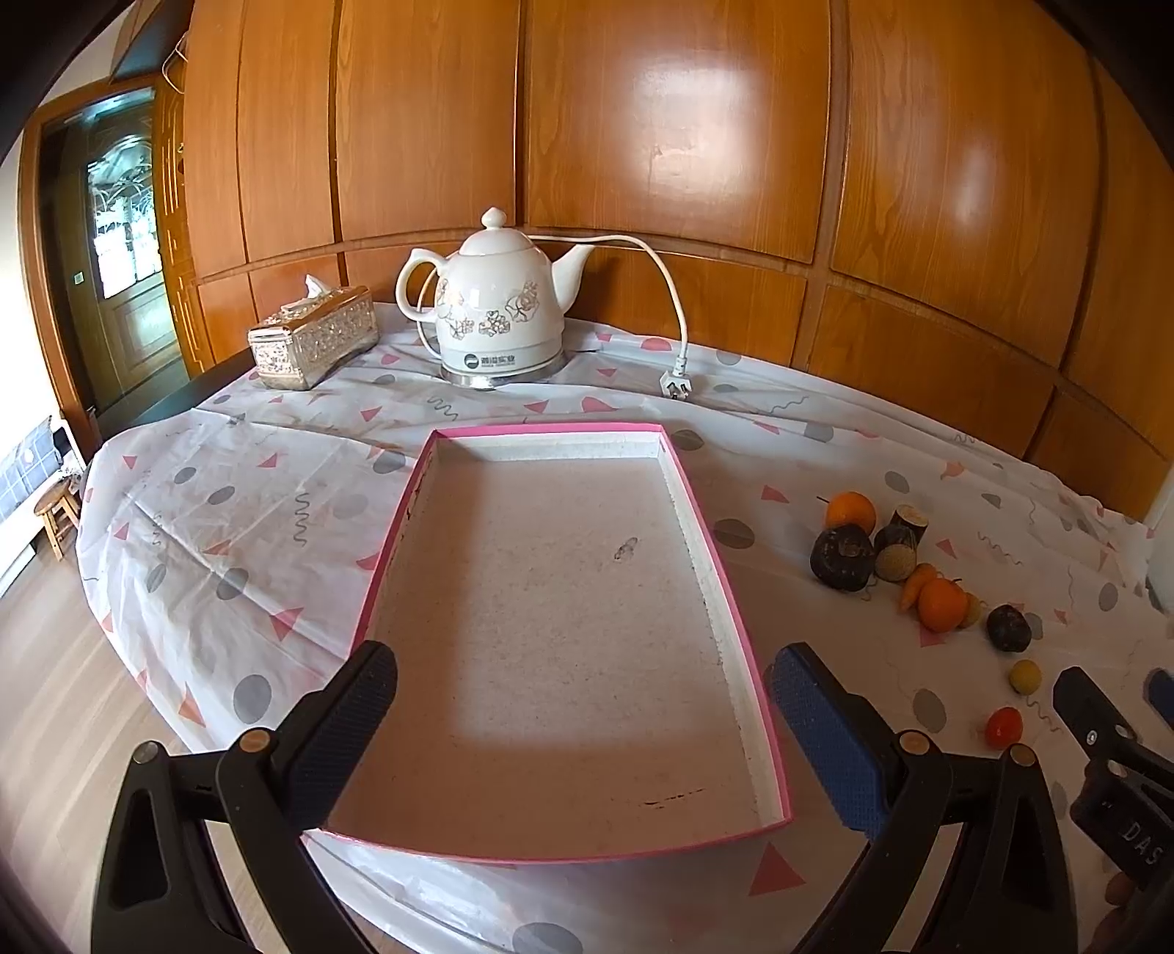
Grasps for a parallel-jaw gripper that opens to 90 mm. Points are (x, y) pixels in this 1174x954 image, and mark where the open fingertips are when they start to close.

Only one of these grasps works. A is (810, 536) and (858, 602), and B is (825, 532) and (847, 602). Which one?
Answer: A

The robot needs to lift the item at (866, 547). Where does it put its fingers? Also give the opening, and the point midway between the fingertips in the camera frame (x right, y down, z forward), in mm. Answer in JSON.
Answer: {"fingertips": [[800, 539], [878, 591]], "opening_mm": 69, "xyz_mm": [176, 37, 273]}

